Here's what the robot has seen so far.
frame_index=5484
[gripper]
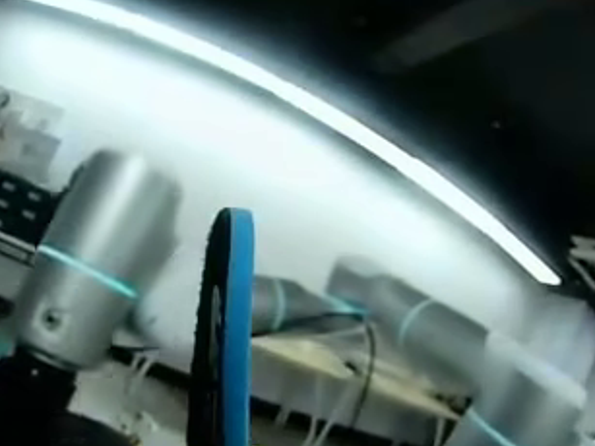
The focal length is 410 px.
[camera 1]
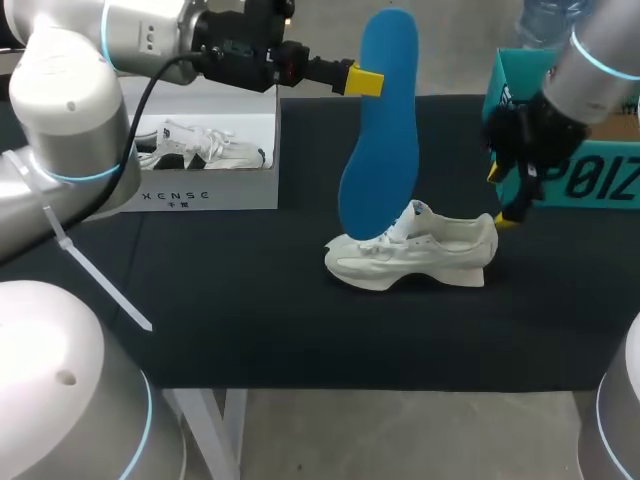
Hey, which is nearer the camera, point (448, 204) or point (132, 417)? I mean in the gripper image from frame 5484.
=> point (132, 417)
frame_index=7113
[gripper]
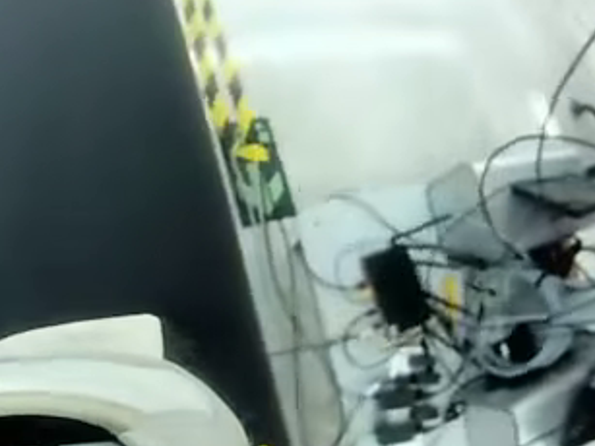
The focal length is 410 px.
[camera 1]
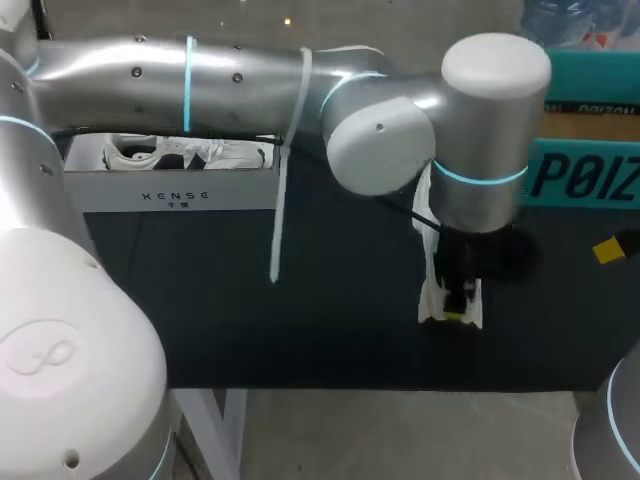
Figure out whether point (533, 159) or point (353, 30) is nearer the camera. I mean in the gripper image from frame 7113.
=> point (533, 159)
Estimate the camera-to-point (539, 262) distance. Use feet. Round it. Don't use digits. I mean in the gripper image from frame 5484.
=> twelve feet
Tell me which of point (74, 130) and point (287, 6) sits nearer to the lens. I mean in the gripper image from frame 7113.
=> point (74, 130)
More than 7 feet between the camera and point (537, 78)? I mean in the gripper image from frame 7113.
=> no
